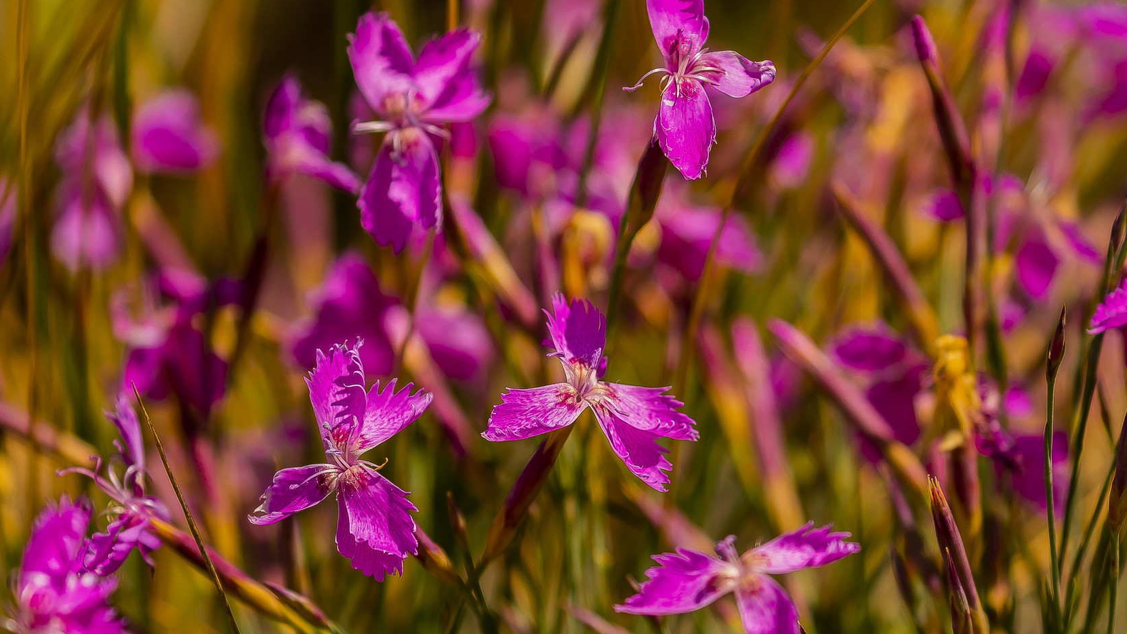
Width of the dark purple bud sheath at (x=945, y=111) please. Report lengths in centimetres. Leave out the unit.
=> 0.3
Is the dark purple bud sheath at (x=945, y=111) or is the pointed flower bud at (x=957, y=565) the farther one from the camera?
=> dark purple bud sheath
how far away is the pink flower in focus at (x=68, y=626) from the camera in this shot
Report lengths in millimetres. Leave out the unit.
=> 162
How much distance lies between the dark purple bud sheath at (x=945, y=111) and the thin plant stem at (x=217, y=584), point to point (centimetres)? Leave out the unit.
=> 10.9
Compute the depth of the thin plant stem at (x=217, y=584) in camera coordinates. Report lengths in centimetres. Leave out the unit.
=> 14.1
